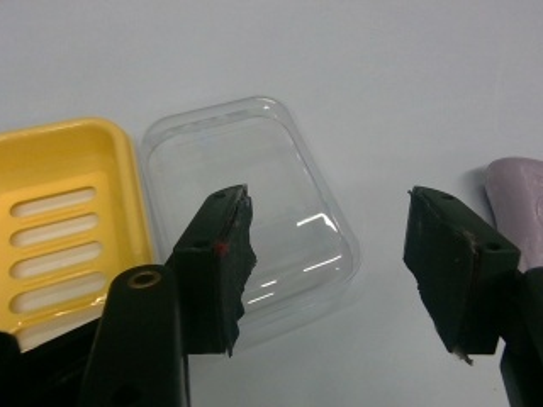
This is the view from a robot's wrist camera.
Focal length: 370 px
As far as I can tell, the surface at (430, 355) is 7 inches from the camera.
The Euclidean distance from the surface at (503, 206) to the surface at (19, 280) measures 10 inches.
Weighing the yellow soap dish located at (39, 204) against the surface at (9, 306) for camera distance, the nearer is the surface at (9, 306).
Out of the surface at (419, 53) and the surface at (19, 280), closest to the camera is the surface at (19, 280).
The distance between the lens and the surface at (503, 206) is 8 inches.
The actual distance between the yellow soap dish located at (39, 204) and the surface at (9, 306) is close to 2 inches.
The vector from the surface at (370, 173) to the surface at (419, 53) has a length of 5 inches.
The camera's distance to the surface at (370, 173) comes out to 9 inches.
